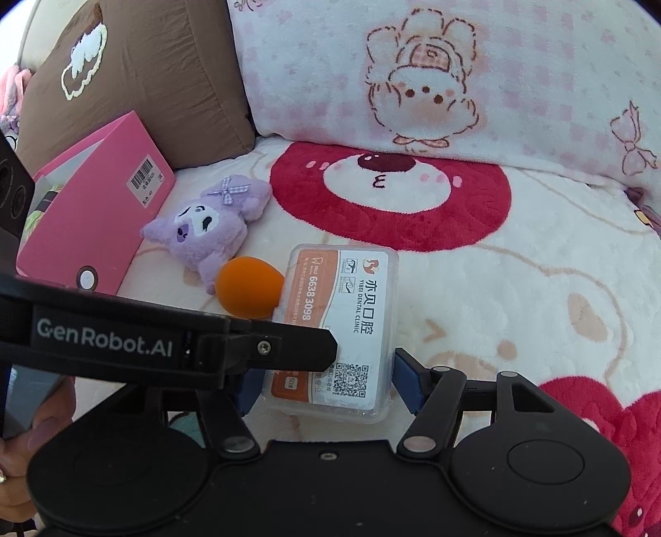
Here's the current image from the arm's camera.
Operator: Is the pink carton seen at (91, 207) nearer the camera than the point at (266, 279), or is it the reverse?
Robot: point at (266, 279)
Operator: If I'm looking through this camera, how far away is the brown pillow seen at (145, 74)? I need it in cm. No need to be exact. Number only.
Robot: 24
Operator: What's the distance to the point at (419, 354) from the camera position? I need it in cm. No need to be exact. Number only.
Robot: 17
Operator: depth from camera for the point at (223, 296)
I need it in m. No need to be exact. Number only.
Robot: 0.18
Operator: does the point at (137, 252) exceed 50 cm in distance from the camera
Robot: no
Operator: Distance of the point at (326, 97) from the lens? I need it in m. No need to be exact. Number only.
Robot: 0.25
